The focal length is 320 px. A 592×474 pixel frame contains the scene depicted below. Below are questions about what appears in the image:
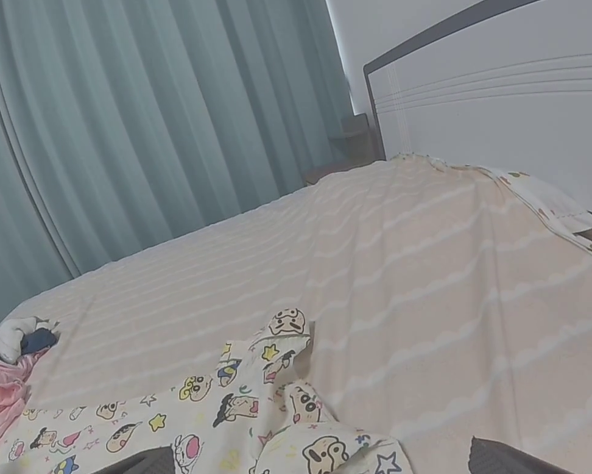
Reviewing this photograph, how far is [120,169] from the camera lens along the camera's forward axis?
150.6 cm

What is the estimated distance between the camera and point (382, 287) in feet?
1.34

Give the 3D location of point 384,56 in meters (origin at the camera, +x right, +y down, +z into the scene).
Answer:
(0.316, -0.682, 1.094)

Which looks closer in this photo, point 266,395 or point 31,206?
point 266,395

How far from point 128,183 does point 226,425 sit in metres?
1.55

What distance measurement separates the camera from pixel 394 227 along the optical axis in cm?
48.9

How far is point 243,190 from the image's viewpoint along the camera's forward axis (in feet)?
5.48

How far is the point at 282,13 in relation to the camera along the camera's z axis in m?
1.48

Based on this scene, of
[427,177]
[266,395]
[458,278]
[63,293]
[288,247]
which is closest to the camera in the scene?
[266,395]

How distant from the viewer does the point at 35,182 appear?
141.6 cm

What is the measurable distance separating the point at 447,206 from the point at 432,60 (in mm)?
591

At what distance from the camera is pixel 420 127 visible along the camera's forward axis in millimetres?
1004

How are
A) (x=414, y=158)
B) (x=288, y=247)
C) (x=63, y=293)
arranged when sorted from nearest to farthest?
1. (x=288, y=247)
2. (x=414, y=158)
3. (x=63, y=293)

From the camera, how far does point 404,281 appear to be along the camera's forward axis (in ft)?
1.28

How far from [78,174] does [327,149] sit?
1.34 meters

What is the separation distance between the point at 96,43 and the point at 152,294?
1386 mm

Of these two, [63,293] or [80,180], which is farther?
[80,180]

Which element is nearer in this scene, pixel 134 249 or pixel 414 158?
pixel 414 158

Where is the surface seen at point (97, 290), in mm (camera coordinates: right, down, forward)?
(-717, 169, 1018)

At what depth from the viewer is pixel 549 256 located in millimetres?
341

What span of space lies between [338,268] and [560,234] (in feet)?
1.15

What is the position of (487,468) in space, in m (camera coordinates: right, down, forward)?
(0.057, 0.066, 0.067)

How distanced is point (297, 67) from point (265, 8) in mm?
347
